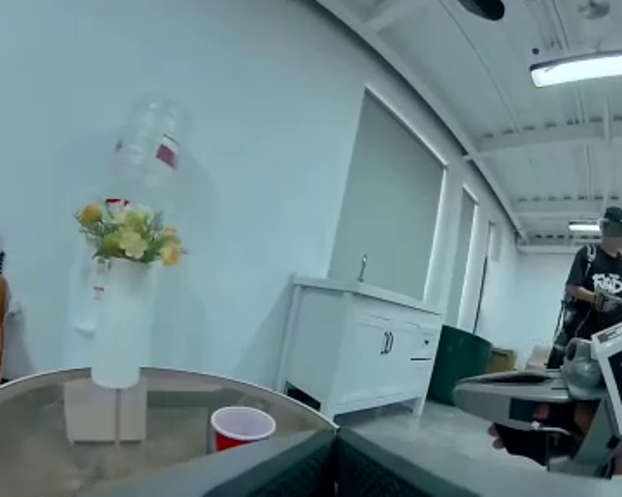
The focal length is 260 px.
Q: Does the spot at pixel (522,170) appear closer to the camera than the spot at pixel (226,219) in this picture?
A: no
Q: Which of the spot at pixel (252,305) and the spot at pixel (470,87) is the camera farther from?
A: spot at pixel (470,87)
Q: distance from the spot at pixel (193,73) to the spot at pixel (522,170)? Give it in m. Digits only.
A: 3.82
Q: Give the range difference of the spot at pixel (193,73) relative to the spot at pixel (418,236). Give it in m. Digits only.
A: -1.24
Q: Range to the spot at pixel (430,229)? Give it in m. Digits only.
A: 2.64
